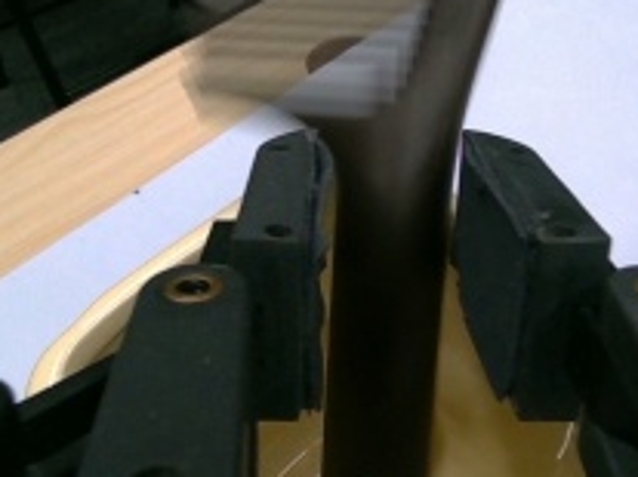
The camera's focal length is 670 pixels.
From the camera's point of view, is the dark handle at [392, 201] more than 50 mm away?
Yes.
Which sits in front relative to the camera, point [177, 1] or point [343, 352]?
Point [343, 352].
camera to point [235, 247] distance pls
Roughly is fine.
~80 mm.
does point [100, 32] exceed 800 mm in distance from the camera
Yes.
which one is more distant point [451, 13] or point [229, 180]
Point [229, 180].
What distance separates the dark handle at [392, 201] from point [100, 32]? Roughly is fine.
~1561 mm.
